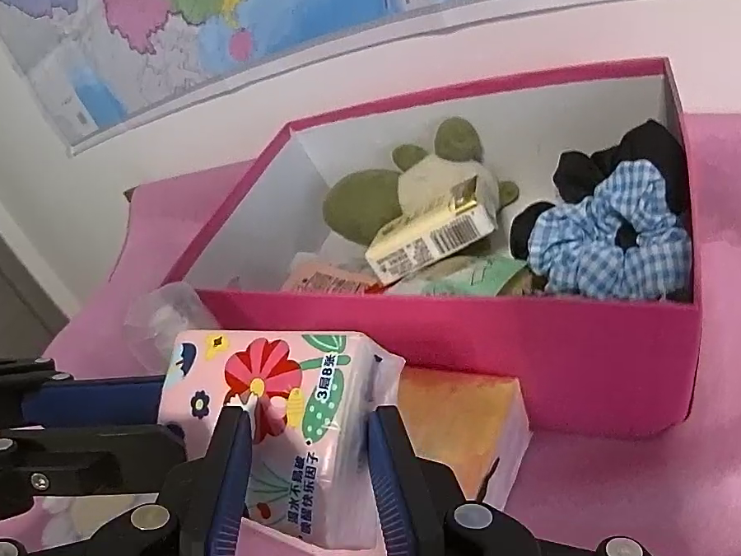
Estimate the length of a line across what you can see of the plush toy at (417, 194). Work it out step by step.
Actual span ≈ 10.9 cm
Edges: (342, 236), (482, 159)
Apparent span = sqrt((482 - 342)^2 + (236 - 159)^2) = 160 px
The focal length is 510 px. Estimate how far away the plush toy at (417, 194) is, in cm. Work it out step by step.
Depth = focal length * actual span / apparent span = 510 * 10.9 / 160 = 34.7 cm
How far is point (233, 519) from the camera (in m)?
0.09
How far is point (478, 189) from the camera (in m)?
0.26
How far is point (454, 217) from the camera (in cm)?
25.5
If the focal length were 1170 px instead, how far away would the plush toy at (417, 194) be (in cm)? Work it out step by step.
Depth = focal length * actual span / apparent span = 1170 * 10.9 / 160 = 79.7 cm
